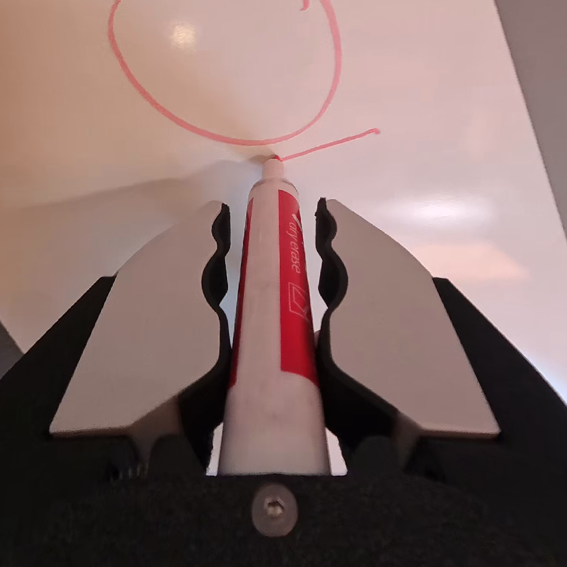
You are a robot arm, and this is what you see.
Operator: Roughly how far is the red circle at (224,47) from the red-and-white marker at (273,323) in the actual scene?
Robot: roughly 0.113 meters
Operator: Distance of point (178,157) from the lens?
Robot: roughly 0.148 meters
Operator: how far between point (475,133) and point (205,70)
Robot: roughly 0.112 meters
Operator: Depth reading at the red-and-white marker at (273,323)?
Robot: roughly 0.081 meters
